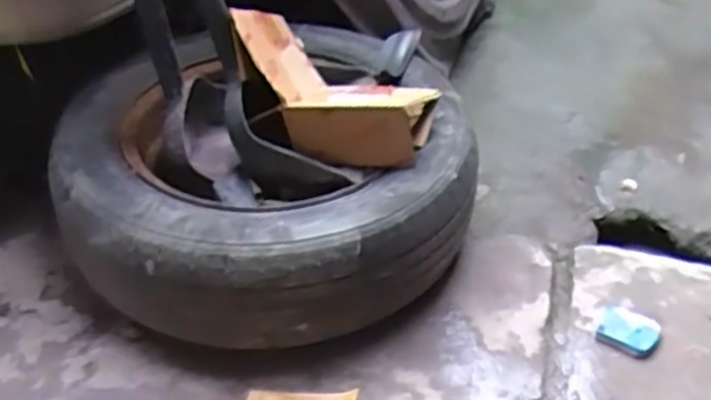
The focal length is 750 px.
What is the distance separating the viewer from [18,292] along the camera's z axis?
3.473 ft

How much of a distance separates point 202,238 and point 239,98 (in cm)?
22.2

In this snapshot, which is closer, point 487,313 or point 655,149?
point 487,313

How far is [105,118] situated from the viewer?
44.73 inches

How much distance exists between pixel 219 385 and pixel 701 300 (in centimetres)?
65.0

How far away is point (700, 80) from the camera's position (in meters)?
1.451

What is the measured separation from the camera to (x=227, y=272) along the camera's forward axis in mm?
847

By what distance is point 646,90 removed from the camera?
144.9cm

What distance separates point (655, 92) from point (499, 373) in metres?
0.770

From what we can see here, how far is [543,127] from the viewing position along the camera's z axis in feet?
4.507

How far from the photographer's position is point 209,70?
3.881ft

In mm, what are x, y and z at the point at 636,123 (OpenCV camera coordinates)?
(517, -141, 1385)

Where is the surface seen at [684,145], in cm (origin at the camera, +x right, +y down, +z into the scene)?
(58.3, -9.6, 133.4)

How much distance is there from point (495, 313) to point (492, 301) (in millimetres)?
20

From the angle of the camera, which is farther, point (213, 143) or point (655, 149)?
point (655, 149)

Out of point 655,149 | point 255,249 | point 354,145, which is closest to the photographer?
point 255,249

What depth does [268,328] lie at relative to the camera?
91.2cm

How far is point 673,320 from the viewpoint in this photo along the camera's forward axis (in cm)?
98.7

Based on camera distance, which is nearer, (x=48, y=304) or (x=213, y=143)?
(x=48, y=304)

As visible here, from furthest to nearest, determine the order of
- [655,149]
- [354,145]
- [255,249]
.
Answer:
[655,149] > [354,145] > [255,249]

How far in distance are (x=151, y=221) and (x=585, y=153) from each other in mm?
793

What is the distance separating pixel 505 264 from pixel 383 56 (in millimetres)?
361

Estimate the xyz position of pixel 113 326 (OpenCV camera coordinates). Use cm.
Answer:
(-32.2, 16.8, 99.8)
